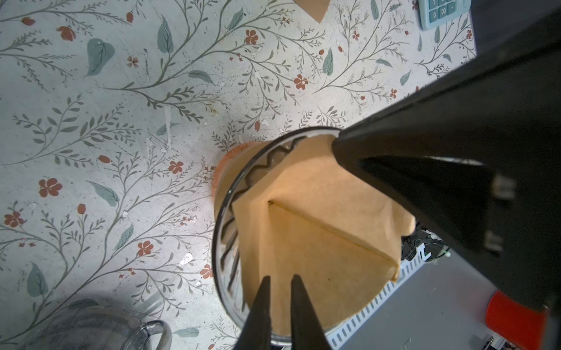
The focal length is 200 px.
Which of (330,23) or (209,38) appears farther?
(330,23)

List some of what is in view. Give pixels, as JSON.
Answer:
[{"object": "brown paper coffee filter", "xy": [318, 230]}, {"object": "glass dripper", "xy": [226, 194]}]

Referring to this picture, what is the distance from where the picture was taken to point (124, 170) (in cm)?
19.9

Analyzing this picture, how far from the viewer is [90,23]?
17.8 cm

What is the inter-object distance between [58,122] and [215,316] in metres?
0.25

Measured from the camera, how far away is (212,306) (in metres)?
0.25

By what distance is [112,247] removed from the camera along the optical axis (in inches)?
7.96

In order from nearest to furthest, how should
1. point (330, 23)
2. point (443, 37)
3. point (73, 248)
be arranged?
point (73, 248), point (330, 23), point (443, 37)

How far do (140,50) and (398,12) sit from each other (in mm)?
357

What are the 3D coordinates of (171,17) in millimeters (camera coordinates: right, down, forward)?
(-111, -150, 199)

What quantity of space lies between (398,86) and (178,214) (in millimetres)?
363

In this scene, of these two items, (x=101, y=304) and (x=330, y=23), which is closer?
(x=101, y=304)

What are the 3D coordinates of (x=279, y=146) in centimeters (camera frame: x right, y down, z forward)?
(-0.1, -1.3, 9.3)

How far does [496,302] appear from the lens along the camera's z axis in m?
0.48

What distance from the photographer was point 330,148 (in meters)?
0.10

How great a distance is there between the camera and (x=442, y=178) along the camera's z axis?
0.08m

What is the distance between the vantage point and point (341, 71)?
0.28 m

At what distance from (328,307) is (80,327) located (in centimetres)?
21.8
